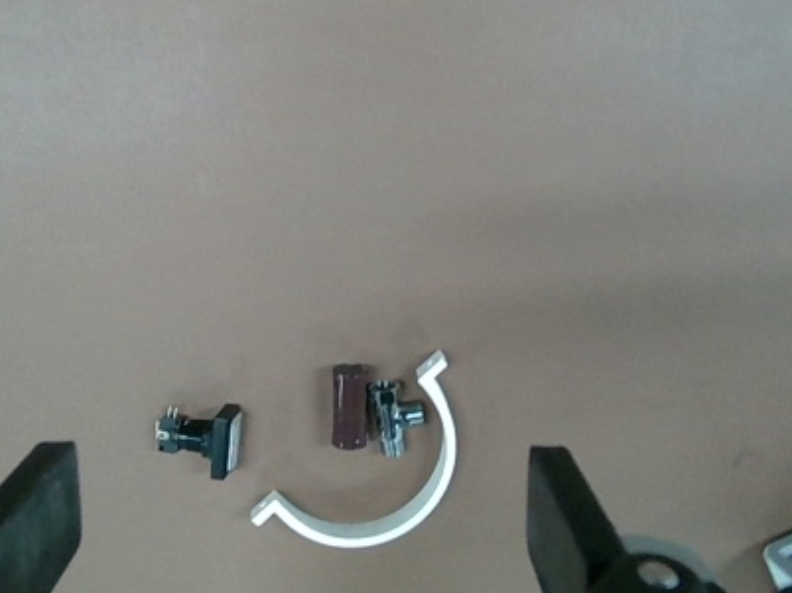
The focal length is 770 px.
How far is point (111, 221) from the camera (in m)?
0.593
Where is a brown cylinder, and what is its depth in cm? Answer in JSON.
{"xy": [347, 377], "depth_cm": 58.8}
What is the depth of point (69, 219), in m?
0.592
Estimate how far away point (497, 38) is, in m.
0.595
